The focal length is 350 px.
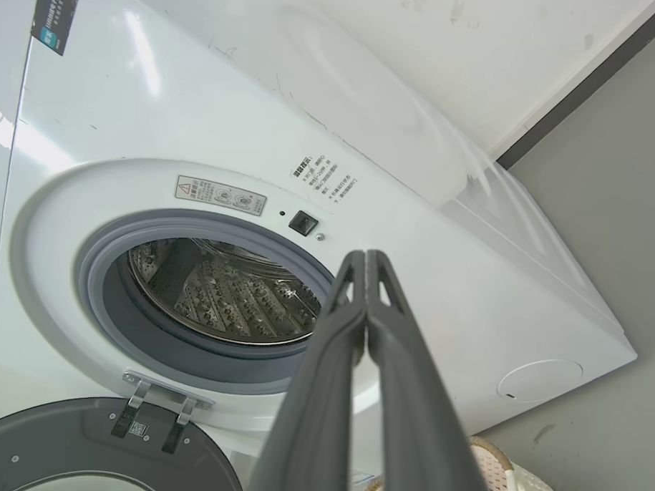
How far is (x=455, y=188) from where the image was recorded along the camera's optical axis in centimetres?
40.1

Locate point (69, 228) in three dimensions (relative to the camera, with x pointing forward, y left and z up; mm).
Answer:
(390, 270, 18)

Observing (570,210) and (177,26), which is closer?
(177,26)

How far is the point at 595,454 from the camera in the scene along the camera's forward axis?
17.02 inches

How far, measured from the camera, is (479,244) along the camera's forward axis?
330mm

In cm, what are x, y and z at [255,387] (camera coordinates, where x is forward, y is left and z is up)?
(56.6, 11.2, -22.2)

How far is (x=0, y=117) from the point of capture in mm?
302

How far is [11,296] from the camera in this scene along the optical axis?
45.5 cm

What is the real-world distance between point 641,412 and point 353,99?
1.748ft

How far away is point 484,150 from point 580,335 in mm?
606

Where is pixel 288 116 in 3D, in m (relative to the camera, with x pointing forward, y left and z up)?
(0.270, 0.029, 0.098)

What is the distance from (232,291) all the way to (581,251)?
712 mm

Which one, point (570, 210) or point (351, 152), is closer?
point (351, 152)

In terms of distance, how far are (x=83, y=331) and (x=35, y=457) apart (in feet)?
0.55

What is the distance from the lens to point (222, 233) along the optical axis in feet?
1.22

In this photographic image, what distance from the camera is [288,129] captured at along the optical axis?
0.28 meters

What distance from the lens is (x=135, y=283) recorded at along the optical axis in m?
0.56

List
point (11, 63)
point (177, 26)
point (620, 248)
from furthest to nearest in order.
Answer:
point (620, 248) → point (11, 63) → point (177, 26)

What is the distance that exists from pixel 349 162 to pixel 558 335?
0.34 meters

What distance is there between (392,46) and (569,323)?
2.199 ft

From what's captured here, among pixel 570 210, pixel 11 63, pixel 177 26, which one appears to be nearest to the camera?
pixel 177 26

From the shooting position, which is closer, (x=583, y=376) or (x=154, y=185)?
(x=154, y=185)

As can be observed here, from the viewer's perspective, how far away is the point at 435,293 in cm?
37.3
